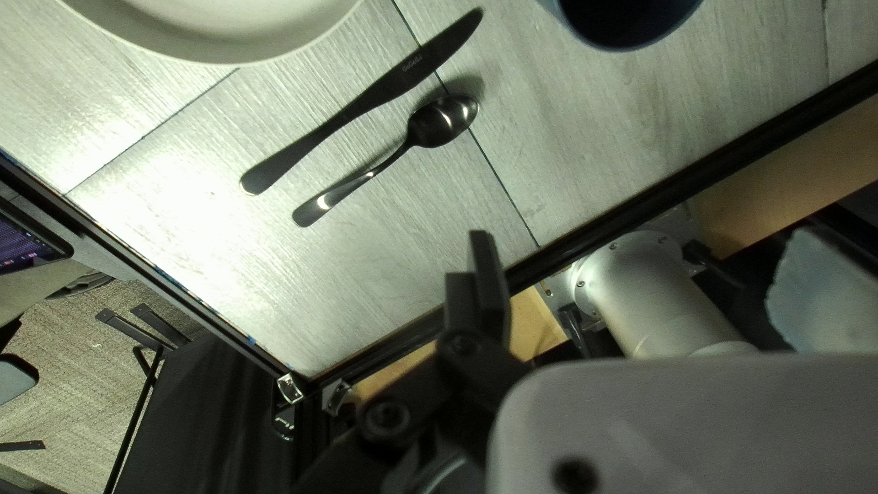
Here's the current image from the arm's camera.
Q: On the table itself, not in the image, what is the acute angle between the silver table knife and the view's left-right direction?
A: About 32 deg
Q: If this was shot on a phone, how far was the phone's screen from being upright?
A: About 52 deg
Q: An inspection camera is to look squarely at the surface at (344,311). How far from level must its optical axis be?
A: About 90 deg
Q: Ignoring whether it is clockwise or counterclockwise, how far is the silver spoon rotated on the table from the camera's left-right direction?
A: About 31 deg
